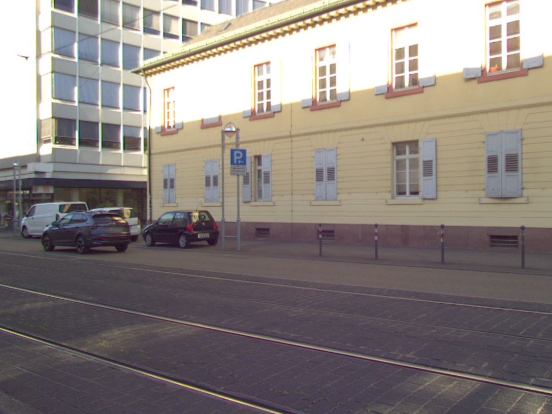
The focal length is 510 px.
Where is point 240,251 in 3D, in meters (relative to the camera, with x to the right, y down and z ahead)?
(-1.24, 1.56, 18.28)

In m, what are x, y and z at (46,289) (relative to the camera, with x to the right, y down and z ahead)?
(-4.09, 1.44, 9.37)

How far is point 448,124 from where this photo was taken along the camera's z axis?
54.3 ft

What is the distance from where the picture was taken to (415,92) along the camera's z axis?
1731 cm

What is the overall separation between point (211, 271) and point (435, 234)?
8.56m

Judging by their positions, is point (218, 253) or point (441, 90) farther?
point (218, 253)

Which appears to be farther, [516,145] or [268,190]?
[268,190]

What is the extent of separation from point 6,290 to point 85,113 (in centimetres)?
3237

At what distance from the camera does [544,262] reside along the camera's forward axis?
40.1 ft

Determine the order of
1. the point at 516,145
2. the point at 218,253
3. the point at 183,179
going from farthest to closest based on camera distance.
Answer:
1. the point at 183,179
2. the point at 218,253
3. the point at 516,145

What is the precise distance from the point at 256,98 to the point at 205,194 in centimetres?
537

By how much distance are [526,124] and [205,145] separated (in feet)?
49.3

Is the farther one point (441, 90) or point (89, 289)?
point (441, 90)

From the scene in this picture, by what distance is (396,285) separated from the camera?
9.45 metres

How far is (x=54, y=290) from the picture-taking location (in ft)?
30.3

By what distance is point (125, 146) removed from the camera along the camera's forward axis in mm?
41487

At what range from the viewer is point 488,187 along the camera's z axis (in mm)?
15601

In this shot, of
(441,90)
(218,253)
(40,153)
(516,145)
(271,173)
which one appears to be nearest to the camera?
(516,145)

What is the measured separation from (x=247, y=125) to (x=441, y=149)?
31.3 ft

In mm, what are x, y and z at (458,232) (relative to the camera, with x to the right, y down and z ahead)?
(6009, 802, 16282)

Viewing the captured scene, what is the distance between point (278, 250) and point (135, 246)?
5.00 meters

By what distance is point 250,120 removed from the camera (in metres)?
22.9

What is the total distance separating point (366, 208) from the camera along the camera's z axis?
18772 millimetres
